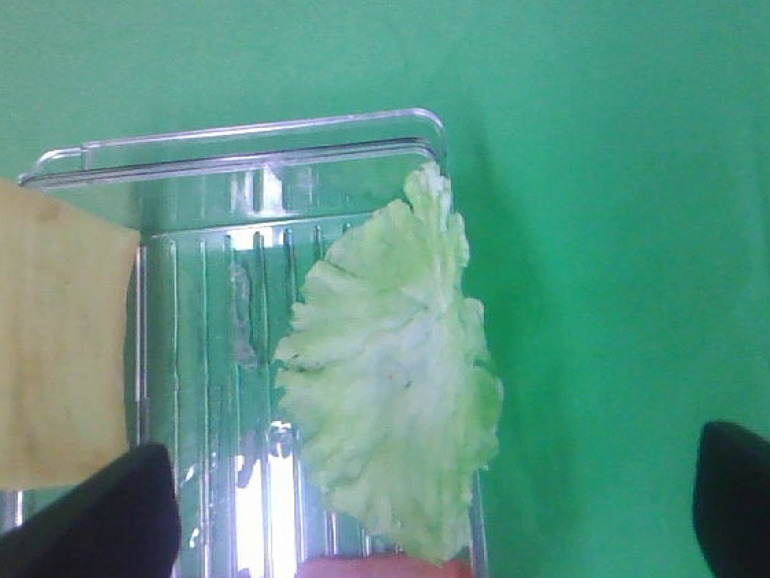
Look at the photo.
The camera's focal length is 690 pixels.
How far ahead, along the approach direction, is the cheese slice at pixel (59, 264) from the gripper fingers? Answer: Around 4.3 inches to go.
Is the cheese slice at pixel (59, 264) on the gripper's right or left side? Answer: I'd say left.
